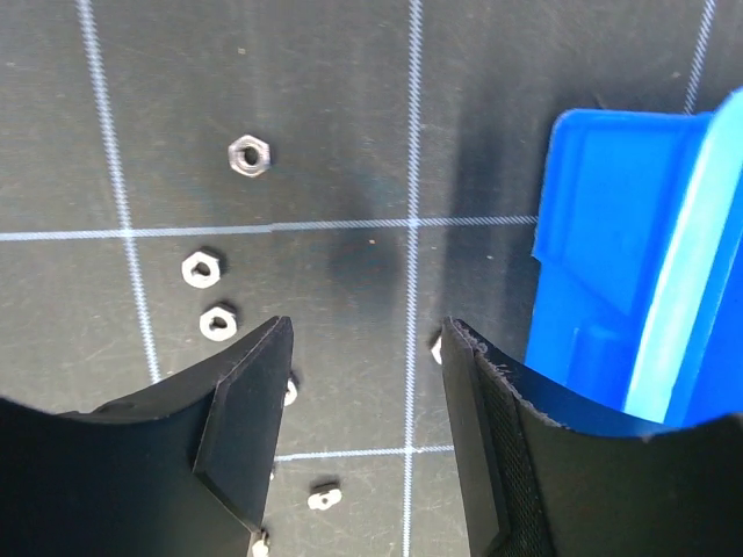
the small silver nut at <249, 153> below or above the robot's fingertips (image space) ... above
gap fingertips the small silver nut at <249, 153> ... 77 mm
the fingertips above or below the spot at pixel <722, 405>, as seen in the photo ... above
